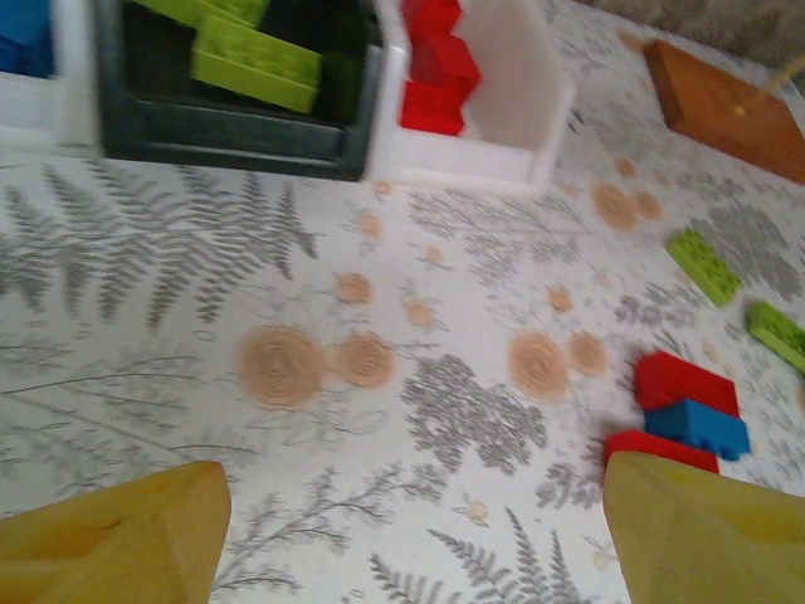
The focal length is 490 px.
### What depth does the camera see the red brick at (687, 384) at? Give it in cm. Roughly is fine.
30 cm, roughly.

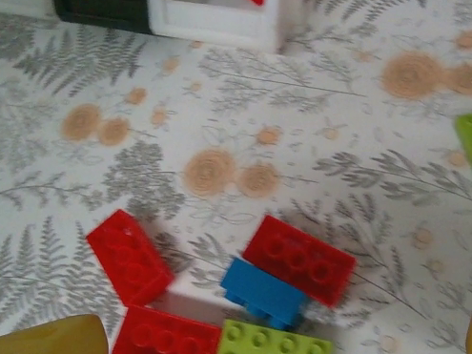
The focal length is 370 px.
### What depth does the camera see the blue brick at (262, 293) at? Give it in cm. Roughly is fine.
21 cm, roughly.

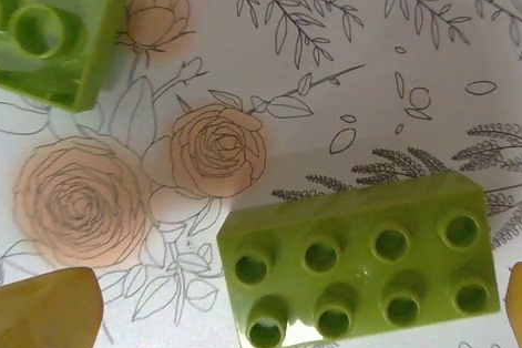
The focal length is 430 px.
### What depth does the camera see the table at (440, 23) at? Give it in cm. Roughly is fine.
11 cm, roughly.

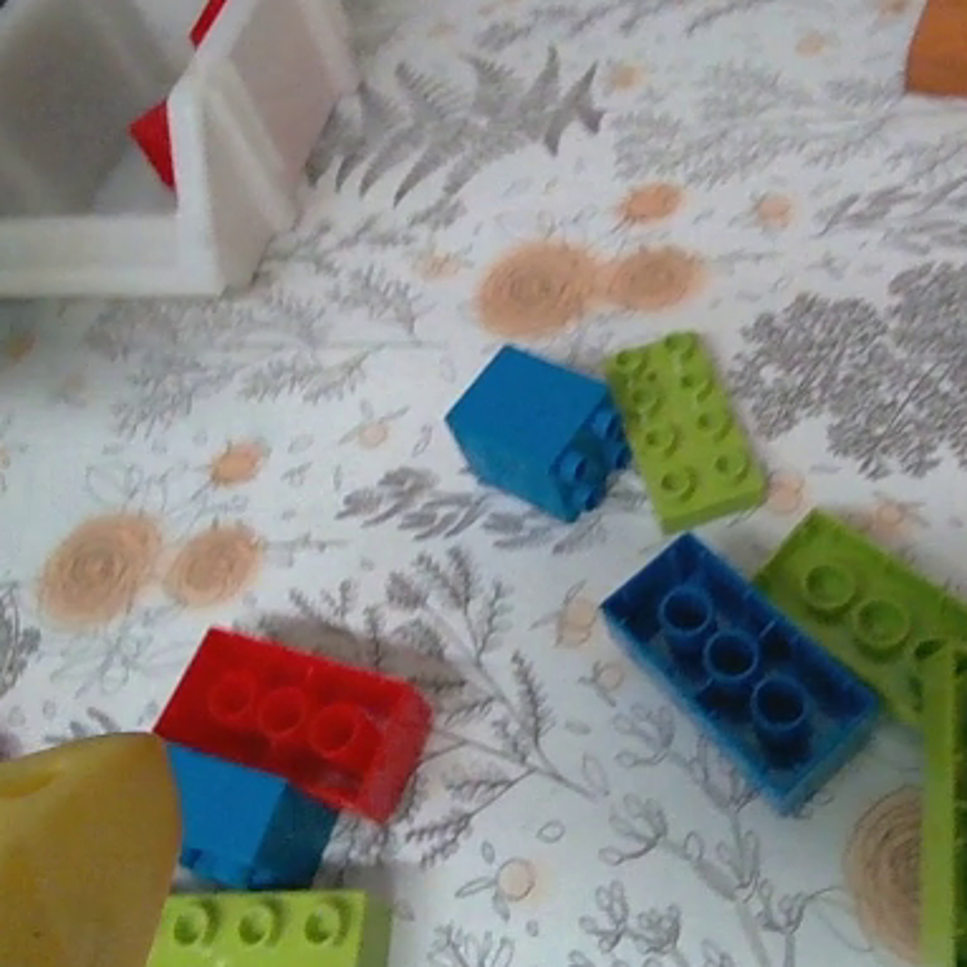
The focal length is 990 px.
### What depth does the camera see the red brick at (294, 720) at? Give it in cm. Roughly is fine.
26 cm, roughly.

